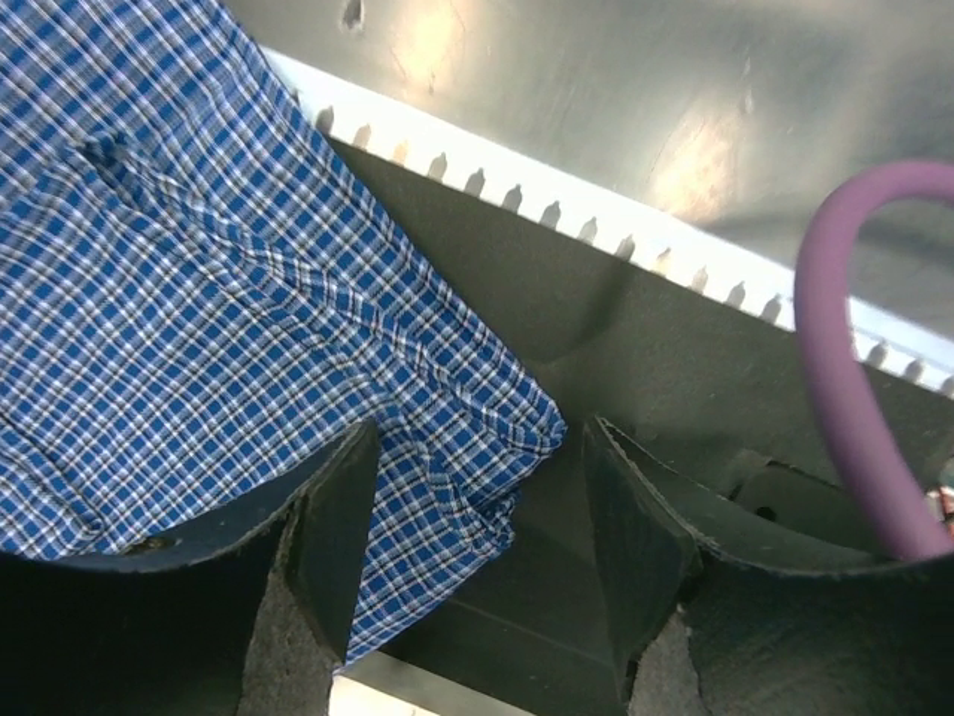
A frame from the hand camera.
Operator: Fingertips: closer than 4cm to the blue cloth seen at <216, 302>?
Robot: no
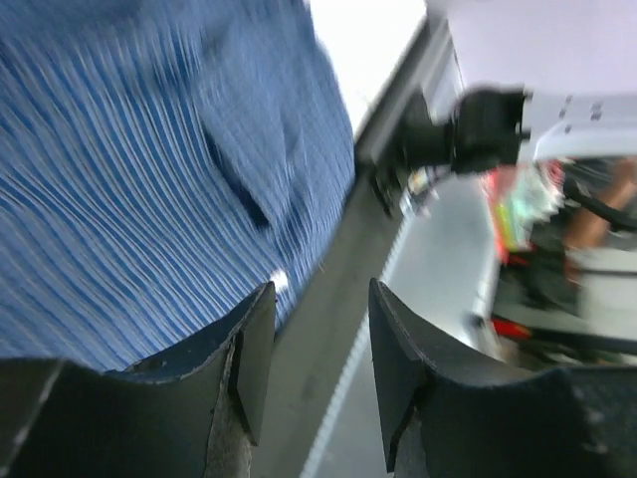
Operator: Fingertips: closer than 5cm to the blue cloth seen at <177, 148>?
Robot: no
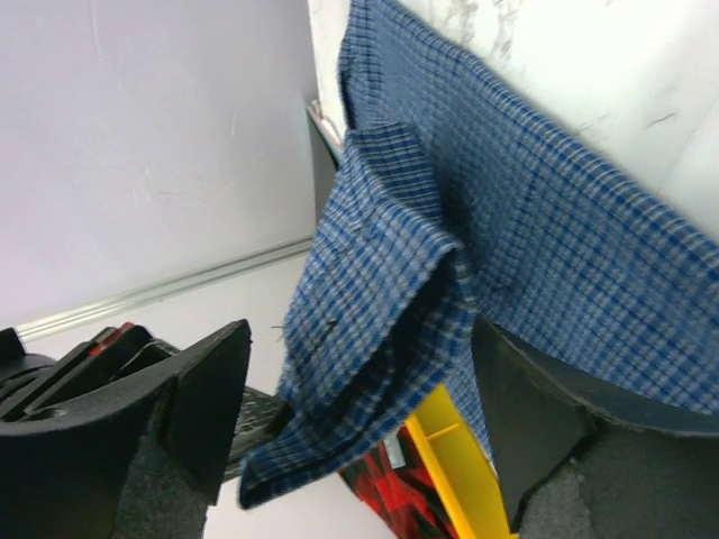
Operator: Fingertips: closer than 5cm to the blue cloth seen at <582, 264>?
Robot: no
